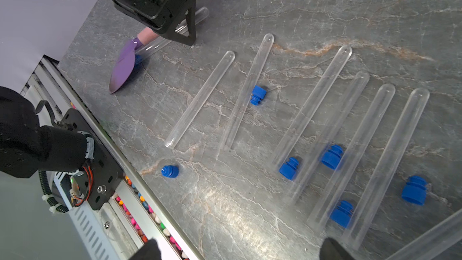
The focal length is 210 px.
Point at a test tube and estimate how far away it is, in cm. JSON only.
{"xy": [334, 189], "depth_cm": 20.5}
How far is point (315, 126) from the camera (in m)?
0.226
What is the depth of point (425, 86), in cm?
19.6
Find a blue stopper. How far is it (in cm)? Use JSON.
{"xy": [415, 188], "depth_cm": 17.3}
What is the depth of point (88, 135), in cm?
35.0
